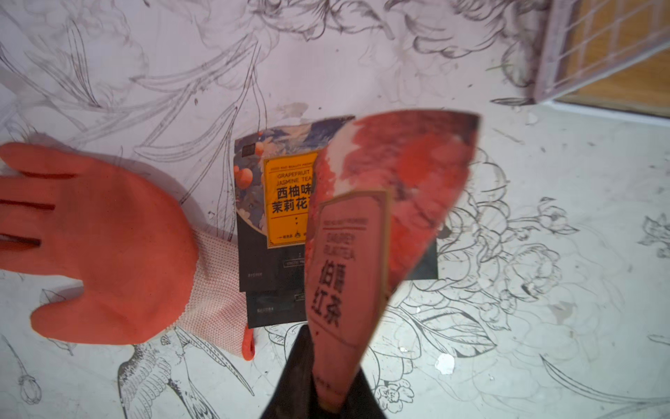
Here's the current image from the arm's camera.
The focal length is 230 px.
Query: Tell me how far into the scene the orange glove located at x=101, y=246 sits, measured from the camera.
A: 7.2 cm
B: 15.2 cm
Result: B: 15.2 cm
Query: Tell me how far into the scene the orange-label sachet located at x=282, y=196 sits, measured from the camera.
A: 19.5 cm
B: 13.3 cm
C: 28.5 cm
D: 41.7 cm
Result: B: 13.3 cm
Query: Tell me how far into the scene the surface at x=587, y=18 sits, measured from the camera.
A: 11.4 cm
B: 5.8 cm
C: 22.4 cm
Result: A: 11.4 cm
